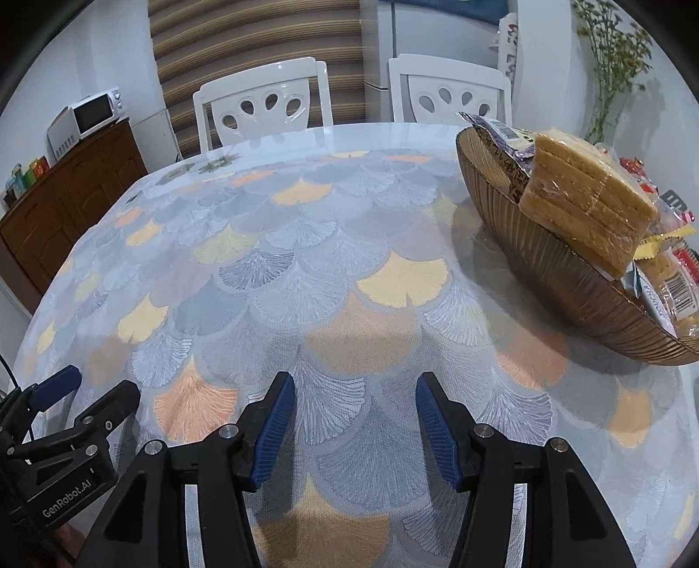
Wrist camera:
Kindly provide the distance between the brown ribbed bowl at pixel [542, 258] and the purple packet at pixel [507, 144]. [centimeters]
About 10.5 cm, straight-line.
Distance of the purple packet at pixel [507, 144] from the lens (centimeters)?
I'd say 13.9 cm.
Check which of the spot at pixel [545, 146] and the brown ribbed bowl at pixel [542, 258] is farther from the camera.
That would be the brown ribbed bowl at pixel [542, 258].
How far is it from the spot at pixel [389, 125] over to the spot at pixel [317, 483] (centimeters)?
It's about 55.2 cm.
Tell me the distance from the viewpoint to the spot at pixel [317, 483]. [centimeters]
That's 9.7 cm.
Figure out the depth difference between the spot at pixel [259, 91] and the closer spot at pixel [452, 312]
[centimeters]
It's 34.4 cm deeper.
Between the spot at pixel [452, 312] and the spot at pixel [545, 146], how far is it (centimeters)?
Approximately 10.3 cm.
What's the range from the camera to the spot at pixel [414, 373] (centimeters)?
It's roughly 12.7 cm from the lens.
